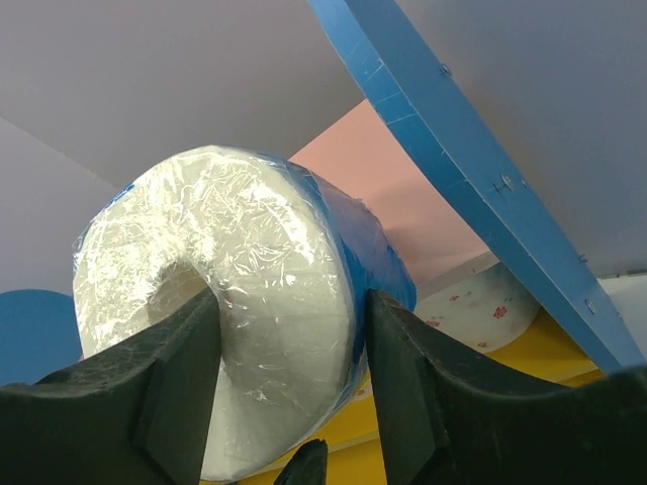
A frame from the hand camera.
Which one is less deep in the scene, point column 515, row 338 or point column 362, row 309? point column 362, row 309
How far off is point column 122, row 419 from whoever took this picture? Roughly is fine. roughly 6 centimeters
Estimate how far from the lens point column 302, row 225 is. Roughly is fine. roughly 13 centimeters
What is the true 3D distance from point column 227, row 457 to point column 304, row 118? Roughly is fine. roughly 40 centimeters
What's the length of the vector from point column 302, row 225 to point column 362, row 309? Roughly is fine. roughly 3 centimeters
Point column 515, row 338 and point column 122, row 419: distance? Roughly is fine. roughly 29 centimeters
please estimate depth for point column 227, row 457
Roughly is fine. roughly 14 centimeters
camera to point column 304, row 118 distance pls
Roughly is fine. roughly 48 centimeters
